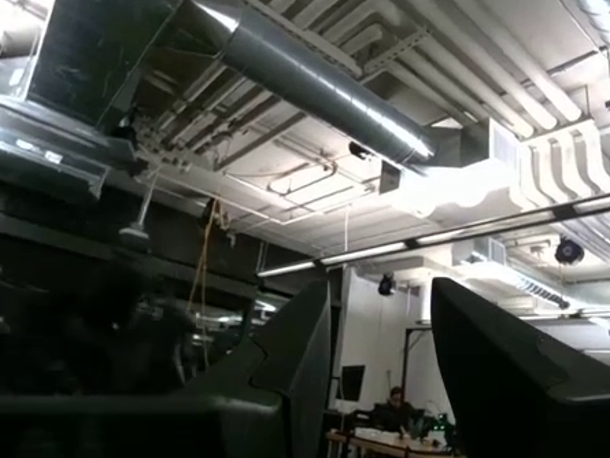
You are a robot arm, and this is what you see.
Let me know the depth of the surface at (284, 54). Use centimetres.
In this image, the depth of the surface at (284, 54) is roughly 205.2 cm.

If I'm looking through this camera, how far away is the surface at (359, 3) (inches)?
In this image, the depth of the surface at (359, 3) is roughly 83.3 in.

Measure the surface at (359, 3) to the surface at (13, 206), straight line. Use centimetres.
A straight line from the surface at (359, 3) to the surface at (13, 206) would be 374.1 cm long.

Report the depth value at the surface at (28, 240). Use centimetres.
Looking through the camera, the surface at (28, 240) is about 435.6 cm away.

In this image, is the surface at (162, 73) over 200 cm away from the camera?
Yes

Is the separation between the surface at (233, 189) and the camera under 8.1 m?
Yes

